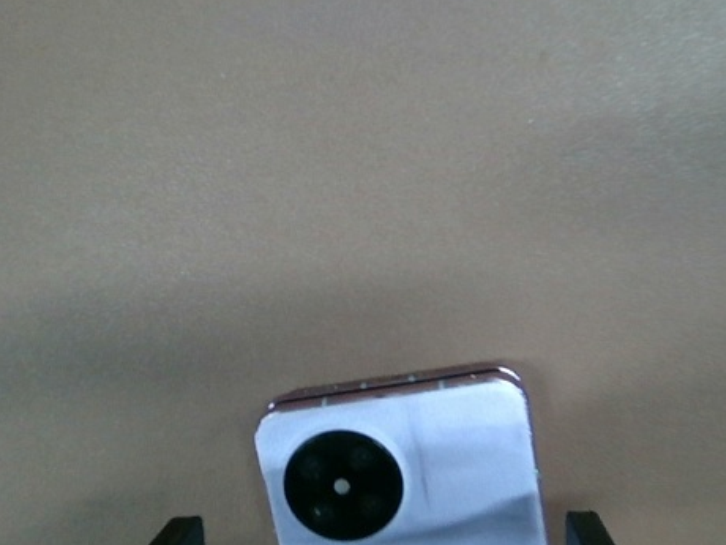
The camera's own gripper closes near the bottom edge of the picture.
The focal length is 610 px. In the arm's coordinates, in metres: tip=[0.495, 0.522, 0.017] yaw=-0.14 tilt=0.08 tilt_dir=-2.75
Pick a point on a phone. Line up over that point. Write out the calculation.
Phone: pixel (401, 537)
Where the gripper would land: (386, 523)
Offset right in the image ≈ 0.005 m
Offset up in the image ≈ -0.003 m
Image right, in the arm's axes = (cos(yaw), sin(yaw)) = (cos(-0.14), sin(-0.14)) = (0.990, -0.140)
Image up, in the arm's axes = (-sin(yaw), cos(yaw)) = (0.140, 0.990)
Move = offset right × image right + offset up × image up = 0.005 × (0.990, -0.140) + (-0.003) × (0.140, 0.990) = (0.005, -0.004) m
Target = tip + move = (0.495, 0.522) + (0.005, -0.004) = (0.500, 0.518) m
Length of the move = √(0.005² + (-0.004)²) = 0.006 m
Lined up already (within 0.02 m)? 0.006 < 0.02, so yes
